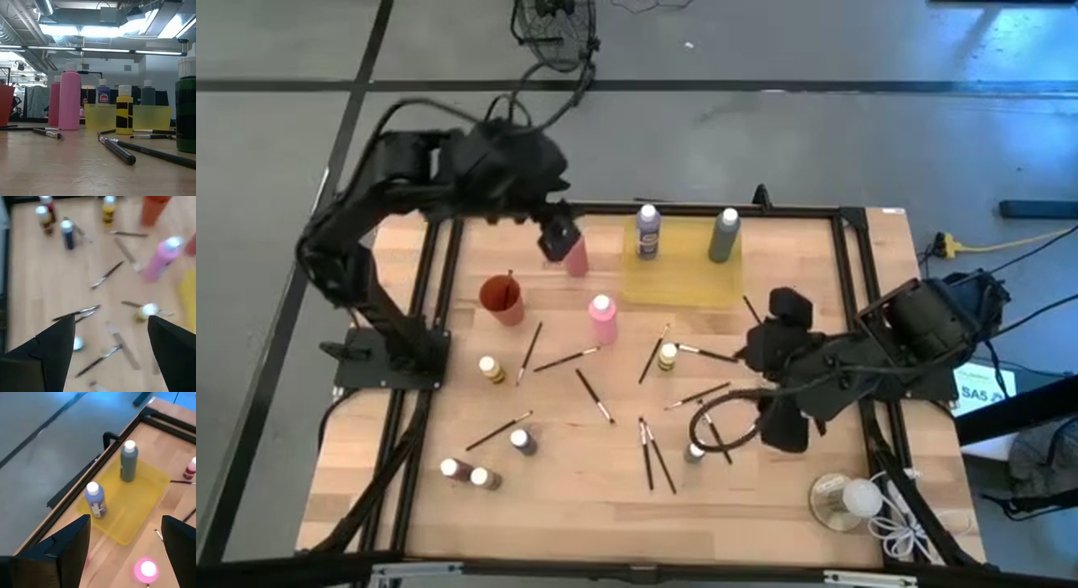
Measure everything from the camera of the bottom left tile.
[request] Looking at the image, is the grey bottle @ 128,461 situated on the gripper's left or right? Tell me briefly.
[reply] The grey bottle @ 128,461 is positioned to the gripper's right.
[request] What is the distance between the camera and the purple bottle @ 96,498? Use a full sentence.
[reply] The range from the camera to the purple bottle @ 96,498 is 43.3cm.
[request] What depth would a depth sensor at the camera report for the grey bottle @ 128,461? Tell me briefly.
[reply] The scene depth at the grey bottle @ 128,461 is 50.4cm.
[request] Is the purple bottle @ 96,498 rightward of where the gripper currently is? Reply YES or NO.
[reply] NO
